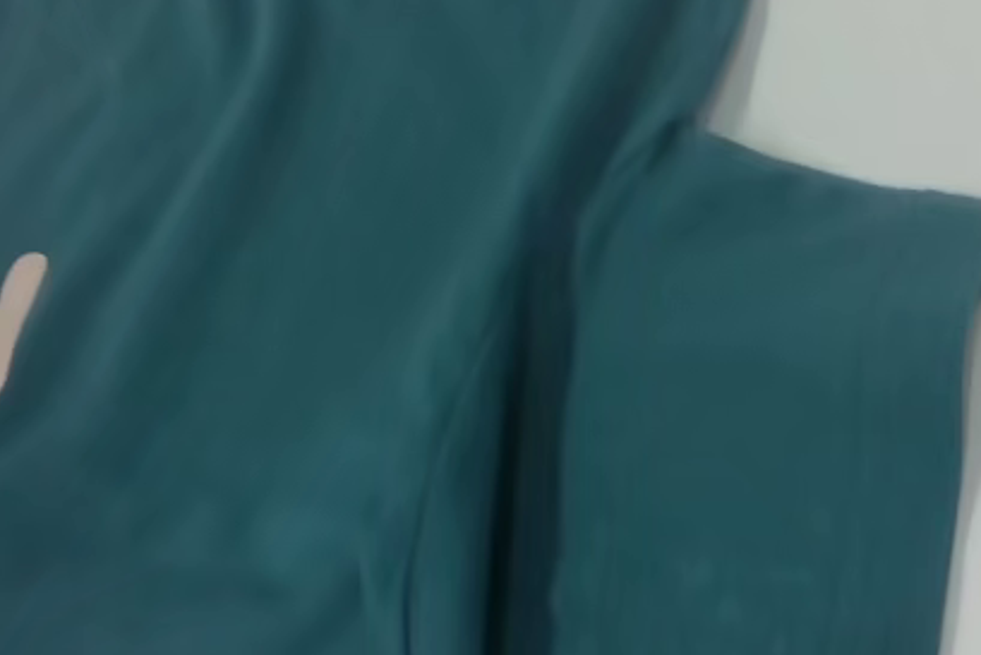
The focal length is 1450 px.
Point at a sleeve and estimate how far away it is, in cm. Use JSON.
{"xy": [718, 613], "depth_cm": 28.4}
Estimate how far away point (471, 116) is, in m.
0.36
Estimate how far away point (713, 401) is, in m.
0.30
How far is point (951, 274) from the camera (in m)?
0.30
